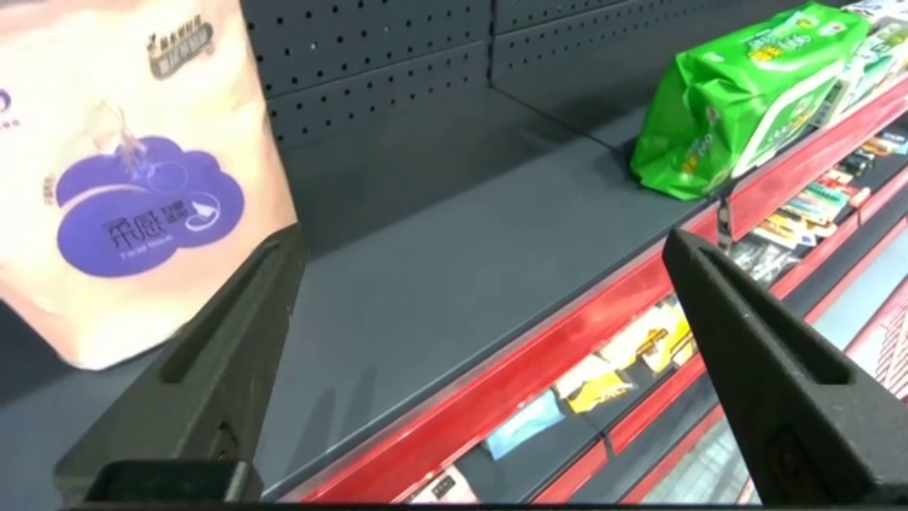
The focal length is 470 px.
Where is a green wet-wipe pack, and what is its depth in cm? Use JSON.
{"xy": [745, 85], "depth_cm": 32.1}
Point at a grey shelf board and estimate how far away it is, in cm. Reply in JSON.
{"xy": [474, 212], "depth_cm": 38.8}
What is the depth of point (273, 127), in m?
0.450
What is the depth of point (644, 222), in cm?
37.4
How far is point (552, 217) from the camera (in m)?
0.380
